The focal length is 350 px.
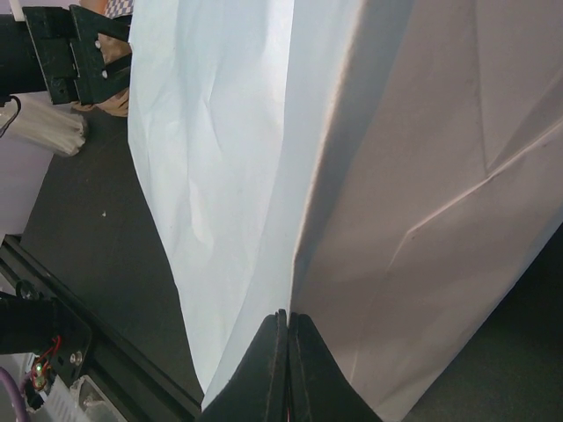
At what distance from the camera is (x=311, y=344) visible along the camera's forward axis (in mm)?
75

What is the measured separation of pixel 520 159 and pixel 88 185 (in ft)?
1.722

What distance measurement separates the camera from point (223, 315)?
0.556 feet

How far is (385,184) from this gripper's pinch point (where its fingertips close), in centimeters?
5.9

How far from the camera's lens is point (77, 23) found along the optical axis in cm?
24.6

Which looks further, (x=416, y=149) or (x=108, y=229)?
(x=108, y=229)

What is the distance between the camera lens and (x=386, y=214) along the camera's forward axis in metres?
0.119

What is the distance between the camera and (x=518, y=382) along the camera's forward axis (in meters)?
0.172

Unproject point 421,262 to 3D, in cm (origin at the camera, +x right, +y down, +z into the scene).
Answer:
(5.3, 1.9, 12.6)

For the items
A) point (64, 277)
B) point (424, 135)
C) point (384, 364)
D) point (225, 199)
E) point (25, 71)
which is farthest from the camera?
point (64, 277)

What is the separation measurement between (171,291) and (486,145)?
300mm

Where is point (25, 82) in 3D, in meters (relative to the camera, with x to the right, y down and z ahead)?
(-0.197, -0.102, 0.266)

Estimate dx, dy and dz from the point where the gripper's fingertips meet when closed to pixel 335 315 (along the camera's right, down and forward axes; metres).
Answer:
(0.017, 0.003, 0.025)

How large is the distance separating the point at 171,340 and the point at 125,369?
7.4 cm

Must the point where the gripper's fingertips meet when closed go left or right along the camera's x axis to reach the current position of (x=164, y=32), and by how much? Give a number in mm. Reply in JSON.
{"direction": "left", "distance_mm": 78}

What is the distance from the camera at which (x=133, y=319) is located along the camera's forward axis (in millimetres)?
360

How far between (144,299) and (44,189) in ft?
1.248

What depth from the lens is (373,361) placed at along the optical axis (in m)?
0.135

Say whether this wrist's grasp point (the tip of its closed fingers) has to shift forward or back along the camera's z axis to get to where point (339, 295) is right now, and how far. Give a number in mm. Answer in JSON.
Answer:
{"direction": "forward", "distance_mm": 23}

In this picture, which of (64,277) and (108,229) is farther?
(64,277)

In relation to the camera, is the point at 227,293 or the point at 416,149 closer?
the point at 416,149

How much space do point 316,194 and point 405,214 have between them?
0.108 feet

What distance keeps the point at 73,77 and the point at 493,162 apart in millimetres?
285

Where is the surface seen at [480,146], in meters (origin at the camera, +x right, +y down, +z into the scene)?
(0.067, -0.022, 0.113)

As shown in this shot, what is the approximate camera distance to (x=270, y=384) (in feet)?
0.201

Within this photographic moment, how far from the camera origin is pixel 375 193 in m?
0.117

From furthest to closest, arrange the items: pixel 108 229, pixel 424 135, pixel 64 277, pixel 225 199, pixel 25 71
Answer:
pixel 64 277 → pixel 108 229 → pixel 25 71 → pixel 225 199 → pixel 424 135
